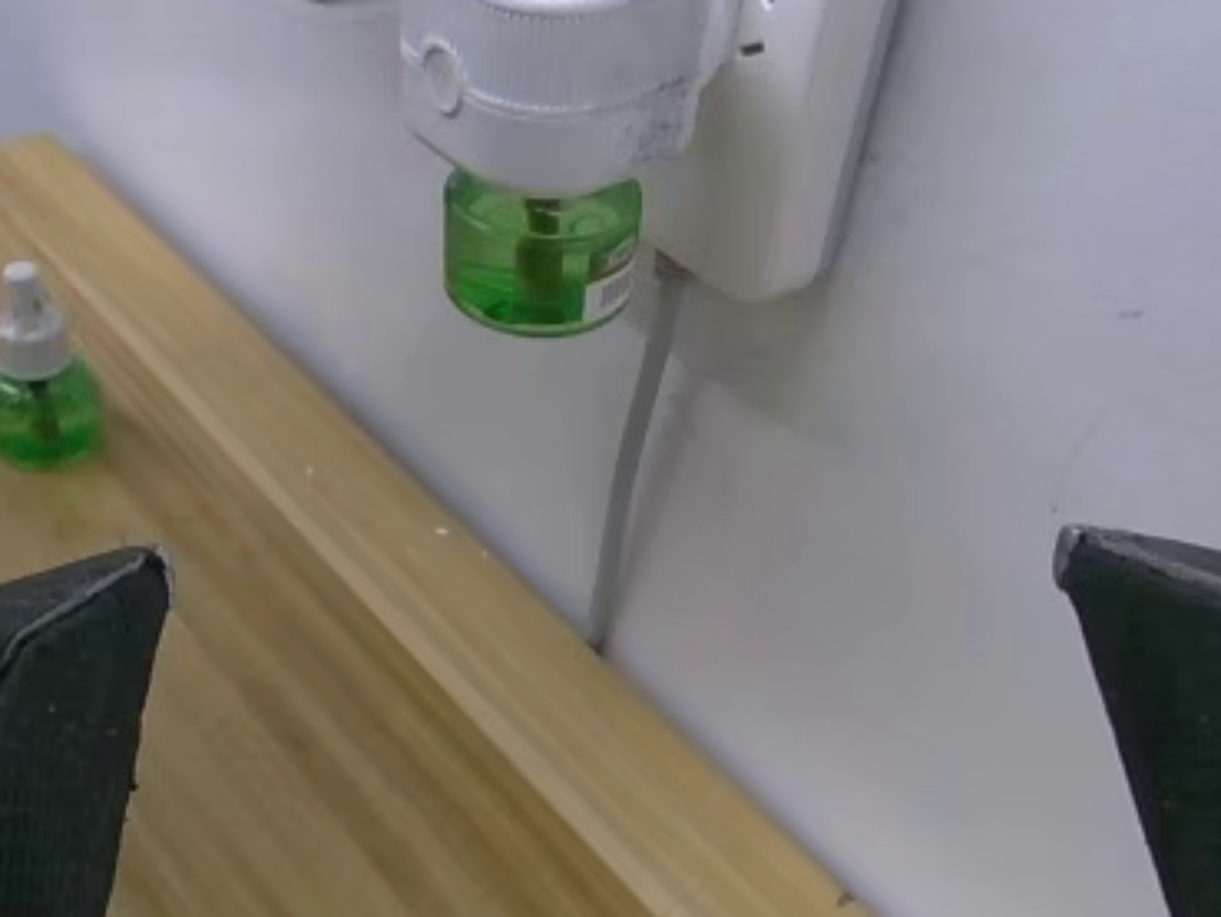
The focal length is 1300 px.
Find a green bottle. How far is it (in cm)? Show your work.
Location: (534, 266)
Edge pixels: (445, 250), (630, 261)
Apparent span = sqrt((630 - 445)^2 + (261 - 250)^2) = 185 px
Physical span: about 4.0 cm
Distance = focal length * physical span / apparent span = 1300 * 4.0 / 185 = 28.1 cm
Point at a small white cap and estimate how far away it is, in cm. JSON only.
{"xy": [34, 349], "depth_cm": 47.3}
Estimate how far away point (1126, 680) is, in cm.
9.5
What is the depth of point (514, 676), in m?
0.439
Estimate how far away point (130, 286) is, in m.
0.603
